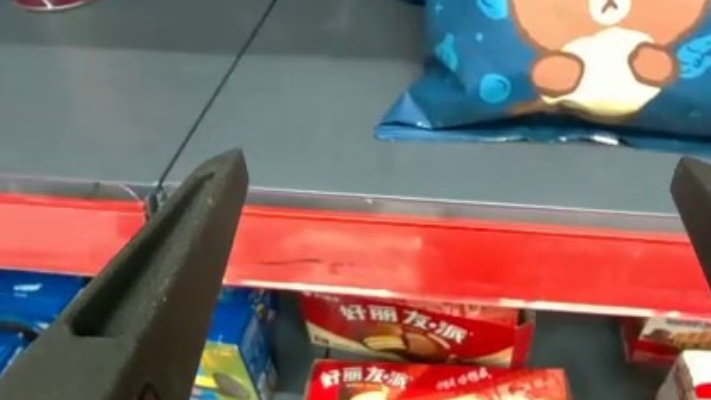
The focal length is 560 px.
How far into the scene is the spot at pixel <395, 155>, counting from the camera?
It's 0.278m away.

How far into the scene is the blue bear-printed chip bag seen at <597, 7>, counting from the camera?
It's 0.232m away.

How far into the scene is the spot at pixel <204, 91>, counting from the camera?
It's 0.337m away.

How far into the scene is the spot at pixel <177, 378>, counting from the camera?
It's 0.090m away.

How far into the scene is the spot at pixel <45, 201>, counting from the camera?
It's 0.290m away.

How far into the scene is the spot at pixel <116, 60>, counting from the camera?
It's 0.373m away.

